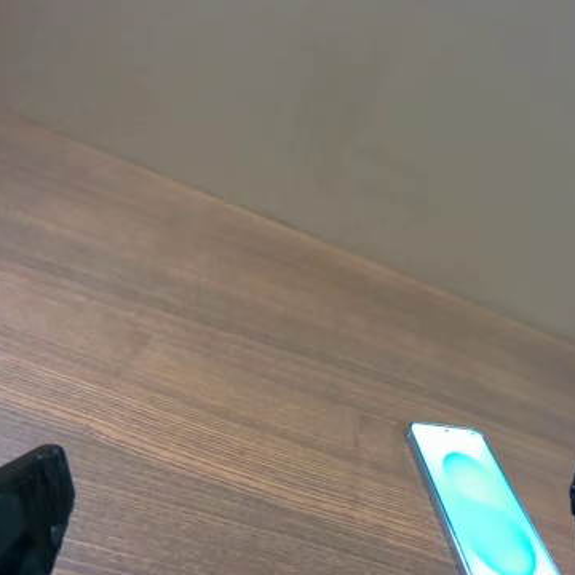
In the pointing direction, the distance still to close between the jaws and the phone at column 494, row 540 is 16 cm.
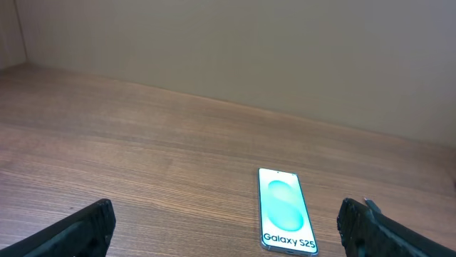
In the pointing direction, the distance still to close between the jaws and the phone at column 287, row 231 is 14 cm.
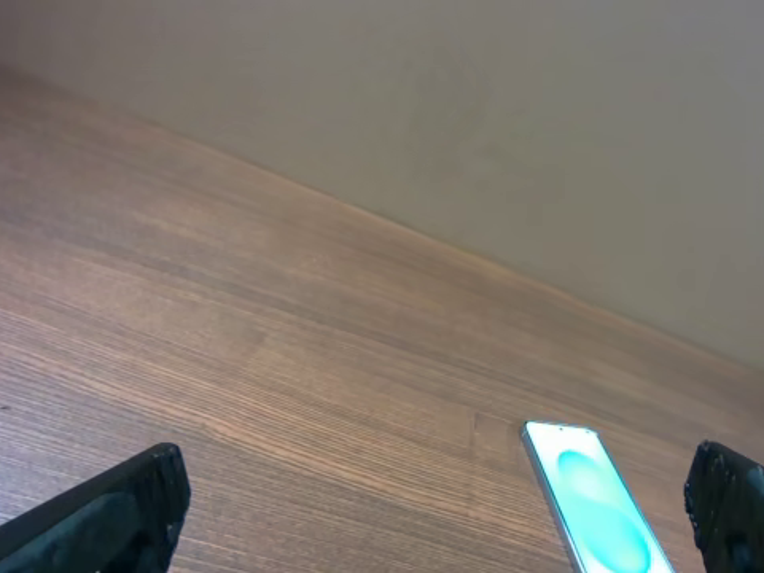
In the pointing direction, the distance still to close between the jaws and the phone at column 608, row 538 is 16 cm.
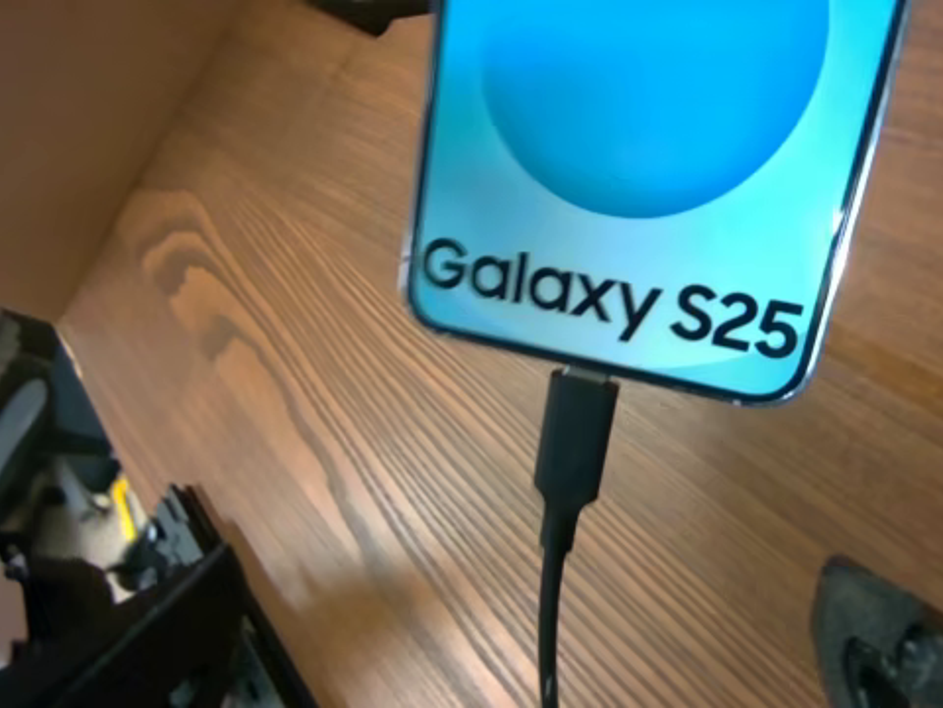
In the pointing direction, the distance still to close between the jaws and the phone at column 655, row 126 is 3 cm.
